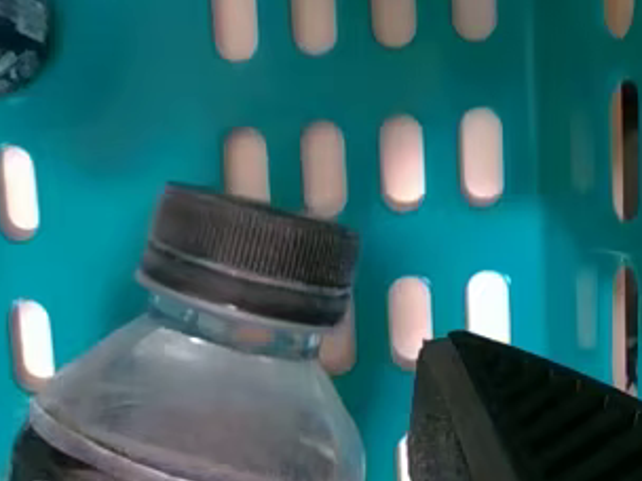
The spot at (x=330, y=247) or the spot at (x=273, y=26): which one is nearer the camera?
the spot at (x=330, y=247)
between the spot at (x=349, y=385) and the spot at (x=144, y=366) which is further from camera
the spot at (x=349, y=385)
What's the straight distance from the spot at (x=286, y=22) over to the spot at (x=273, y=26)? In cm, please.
roughly 0.3 cm
